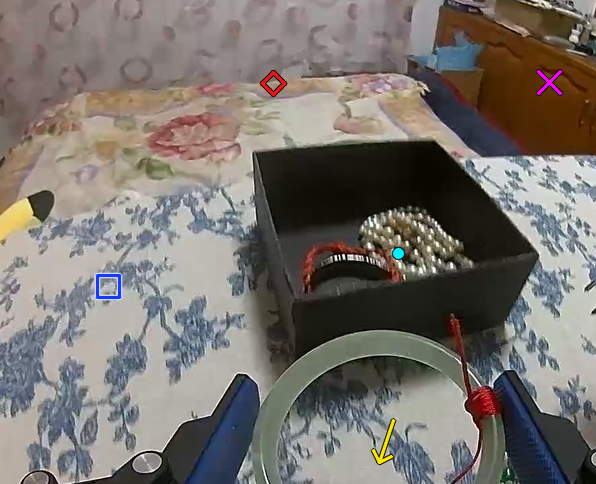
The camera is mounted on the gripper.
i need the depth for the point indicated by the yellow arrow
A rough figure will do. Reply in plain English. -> From where the picture was taken, the point indicated by the yellow arrow is about 16 cm away.
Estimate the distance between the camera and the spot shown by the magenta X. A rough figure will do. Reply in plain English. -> The camera depth at the spot shown by the magenta X is 136 cm.
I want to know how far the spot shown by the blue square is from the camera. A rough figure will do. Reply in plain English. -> Along the camera's viewing axis, the spot shown by the blue square is 25 cm out.
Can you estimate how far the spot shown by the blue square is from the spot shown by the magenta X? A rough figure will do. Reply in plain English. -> Between the spot shown by the magenta X and the spot shown by the blue square, the distance is 172 cm.
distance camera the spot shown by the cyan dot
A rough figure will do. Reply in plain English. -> The estimated depth of the spot shown by the cyan dot from the camera is 26 cm.
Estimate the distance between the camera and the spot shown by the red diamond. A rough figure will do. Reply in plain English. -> Judging by eye, the spot shown by the red diamond is 132 cm from the camera.
